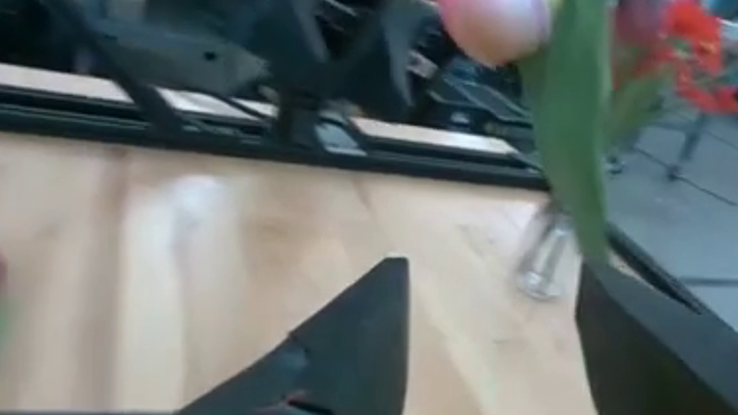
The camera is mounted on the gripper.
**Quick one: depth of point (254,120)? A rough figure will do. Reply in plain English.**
Close to 757 millimetres.

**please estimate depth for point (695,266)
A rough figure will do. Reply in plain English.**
It's roughly 2847 millimetres from the lens.

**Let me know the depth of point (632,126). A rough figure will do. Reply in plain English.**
That's 496 millimetres.

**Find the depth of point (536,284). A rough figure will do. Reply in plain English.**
About 624 millimetres from the camera.

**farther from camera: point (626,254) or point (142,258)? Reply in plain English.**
Probably point (626,254).

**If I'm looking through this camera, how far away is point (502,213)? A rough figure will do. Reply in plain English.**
Point (502,213) sits about 771 millimetres away.

